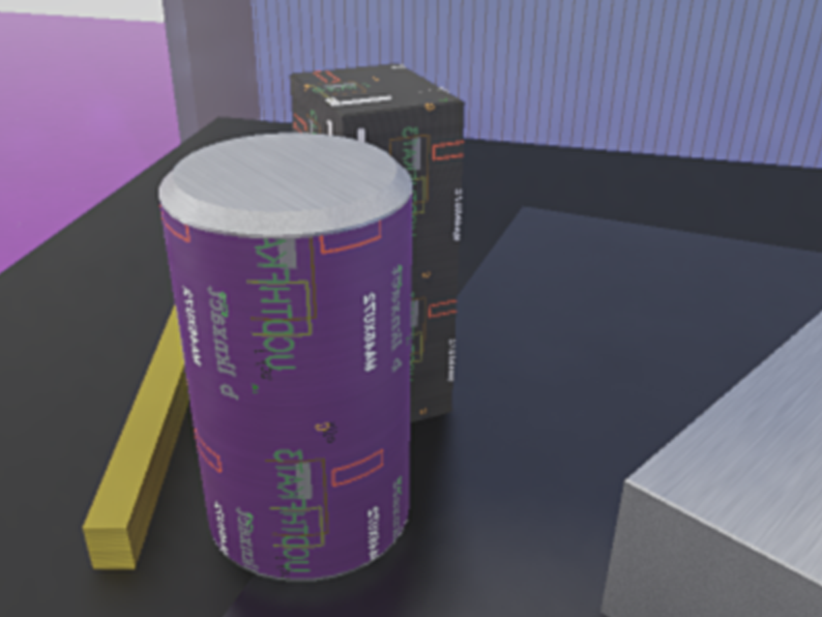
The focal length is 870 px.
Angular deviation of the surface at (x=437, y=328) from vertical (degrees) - 0°
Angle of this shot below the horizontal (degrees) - 29°
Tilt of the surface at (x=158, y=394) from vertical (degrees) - 89°
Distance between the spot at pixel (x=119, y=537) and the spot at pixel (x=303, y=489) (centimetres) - 6.7 cm
